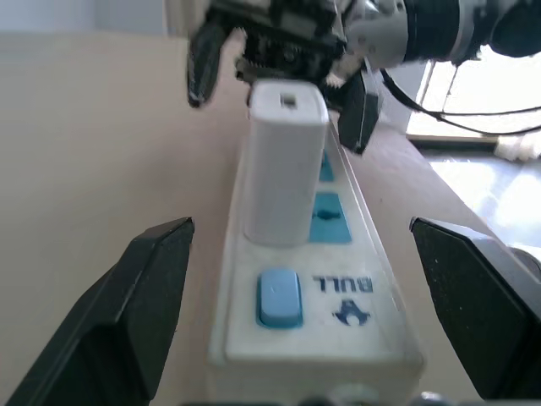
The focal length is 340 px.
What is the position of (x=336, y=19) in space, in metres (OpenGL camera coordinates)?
(0.036, 0.101, -0.179)

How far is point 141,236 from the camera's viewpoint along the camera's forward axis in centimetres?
8.1

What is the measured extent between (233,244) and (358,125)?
8.8cm

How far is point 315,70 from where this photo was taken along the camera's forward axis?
193 millimetres

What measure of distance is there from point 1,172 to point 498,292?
10.15 inches

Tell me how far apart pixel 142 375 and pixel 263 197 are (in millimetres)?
61

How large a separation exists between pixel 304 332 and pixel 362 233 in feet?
0.161

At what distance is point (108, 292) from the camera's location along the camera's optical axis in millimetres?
63

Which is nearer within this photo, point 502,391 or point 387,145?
point 502,391

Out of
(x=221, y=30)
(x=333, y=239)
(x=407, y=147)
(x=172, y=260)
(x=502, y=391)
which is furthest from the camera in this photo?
(x=407, y=147)

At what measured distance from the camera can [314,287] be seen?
10.2cm

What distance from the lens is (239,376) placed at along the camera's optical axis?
84mm

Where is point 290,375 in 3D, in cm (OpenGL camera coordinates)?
(0.5, -4.4, -8.4)

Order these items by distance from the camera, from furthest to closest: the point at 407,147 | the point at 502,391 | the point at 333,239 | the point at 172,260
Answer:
the point at 407,147 > the point at 333,239 > the point at 172,260 > the point at 502,391

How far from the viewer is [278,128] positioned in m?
0.097

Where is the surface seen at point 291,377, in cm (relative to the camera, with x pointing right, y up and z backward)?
(0.5, -4.4, -8.5)

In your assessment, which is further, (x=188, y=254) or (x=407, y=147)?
(x=407, y=147)

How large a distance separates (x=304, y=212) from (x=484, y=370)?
63 mm

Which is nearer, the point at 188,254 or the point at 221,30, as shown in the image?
the point at 188,254

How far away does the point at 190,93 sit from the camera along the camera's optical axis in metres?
0.166

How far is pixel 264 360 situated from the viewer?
0.082 m

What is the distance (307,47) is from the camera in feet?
0.594

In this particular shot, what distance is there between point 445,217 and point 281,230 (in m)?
0.125
